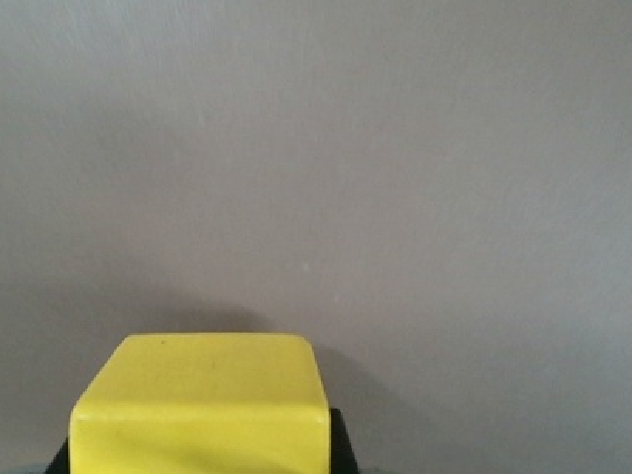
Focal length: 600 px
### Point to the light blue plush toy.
Can't see any light blue plush toy.

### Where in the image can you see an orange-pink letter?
No orange-pink letter in this image.

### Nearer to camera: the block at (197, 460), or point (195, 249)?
block at (197, 460)

